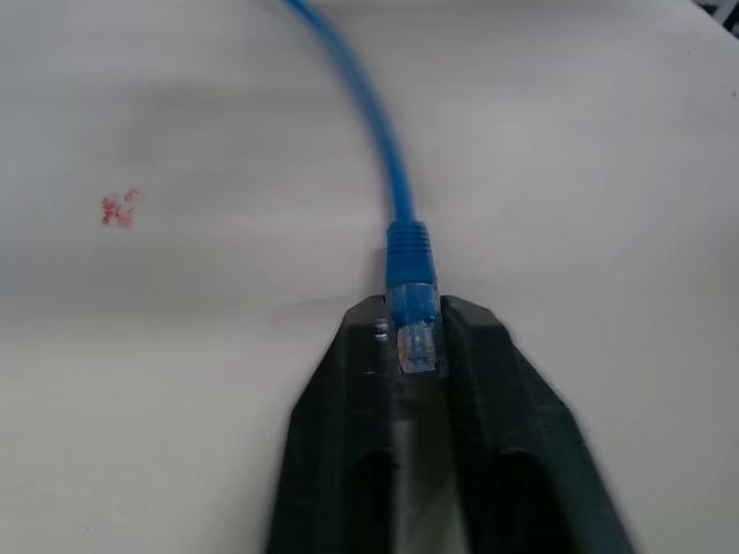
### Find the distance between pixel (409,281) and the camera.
9.4 cm.

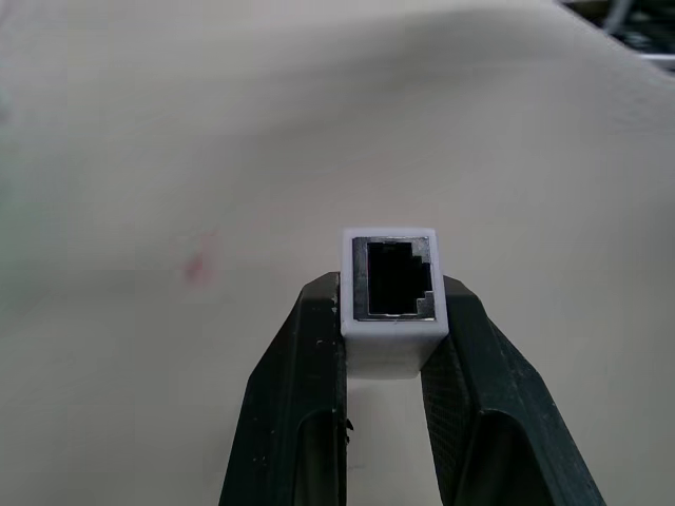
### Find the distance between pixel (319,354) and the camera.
6.6 cm.

